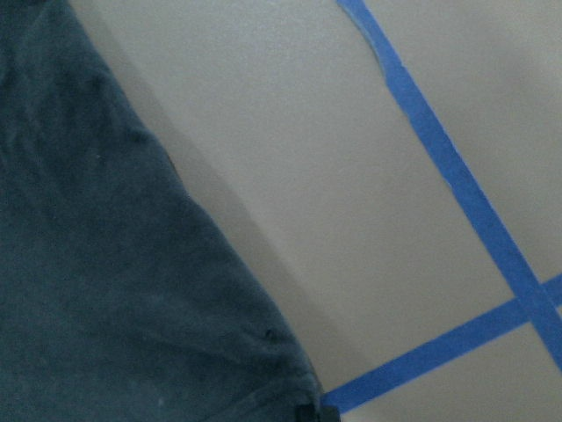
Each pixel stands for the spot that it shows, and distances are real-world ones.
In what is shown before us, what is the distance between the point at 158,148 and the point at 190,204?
0.029 meters

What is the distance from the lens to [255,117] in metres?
0.174

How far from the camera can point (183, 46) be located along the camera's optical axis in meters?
0.182

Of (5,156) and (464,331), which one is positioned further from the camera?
(5,156)

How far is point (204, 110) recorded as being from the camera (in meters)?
0.178

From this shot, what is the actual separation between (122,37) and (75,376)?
0.504ft

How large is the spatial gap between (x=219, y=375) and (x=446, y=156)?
4.93 inches

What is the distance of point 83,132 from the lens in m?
0.182

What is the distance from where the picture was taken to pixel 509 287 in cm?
15.4

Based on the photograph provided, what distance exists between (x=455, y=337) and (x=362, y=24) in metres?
0.131

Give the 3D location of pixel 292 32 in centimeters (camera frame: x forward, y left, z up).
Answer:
(17.4, -0.5, 7.6)

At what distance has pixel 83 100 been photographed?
18.3cm

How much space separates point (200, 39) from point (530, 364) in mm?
188

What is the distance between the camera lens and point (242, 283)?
16.4cm

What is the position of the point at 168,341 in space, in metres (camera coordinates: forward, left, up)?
(0.167, 0.047, -0.054)

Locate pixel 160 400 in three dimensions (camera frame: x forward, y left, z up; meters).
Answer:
(0.168, 0.050, -0.079)

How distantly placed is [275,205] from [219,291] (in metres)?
0.042

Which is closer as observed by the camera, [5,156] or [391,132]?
[391,132]

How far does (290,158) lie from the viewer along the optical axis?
171 millimetres

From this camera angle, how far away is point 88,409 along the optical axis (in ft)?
0.573
